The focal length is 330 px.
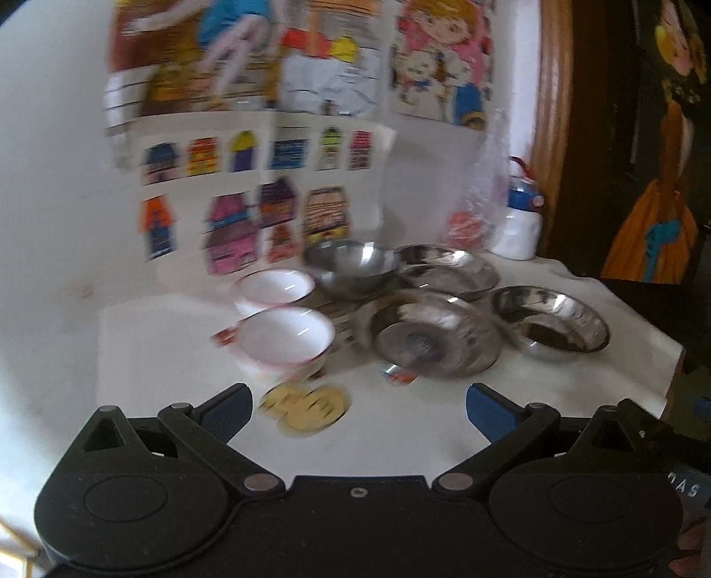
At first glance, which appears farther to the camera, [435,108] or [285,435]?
[435,108]

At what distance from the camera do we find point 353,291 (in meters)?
0.39

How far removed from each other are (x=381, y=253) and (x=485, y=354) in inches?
7.64

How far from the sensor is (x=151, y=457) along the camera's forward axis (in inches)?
2.35

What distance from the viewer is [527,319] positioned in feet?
1.33

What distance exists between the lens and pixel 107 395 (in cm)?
23.9

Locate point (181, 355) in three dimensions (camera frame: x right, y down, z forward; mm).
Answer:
(-181, 50, 303)

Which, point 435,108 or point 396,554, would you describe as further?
point 435,108

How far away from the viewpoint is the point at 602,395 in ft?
0.91

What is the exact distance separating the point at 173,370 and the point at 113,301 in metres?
0.18

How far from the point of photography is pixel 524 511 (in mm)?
47

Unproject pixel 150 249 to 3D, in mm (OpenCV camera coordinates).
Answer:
(-270, -74, 366)

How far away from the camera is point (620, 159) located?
613 millimetres

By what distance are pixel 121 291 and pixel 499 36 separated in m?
0.83

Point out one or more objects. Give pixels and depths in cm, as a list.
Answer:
- deep steel bowl (351, 262): 45.0 cm
- duck sticker (305, 407): 26.4 cm

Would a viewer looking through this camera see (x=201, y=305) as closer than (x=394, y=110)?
Yes

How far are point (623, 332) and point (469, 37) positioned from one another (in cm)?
58.7

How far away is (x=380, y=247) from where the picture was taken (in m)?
0.45
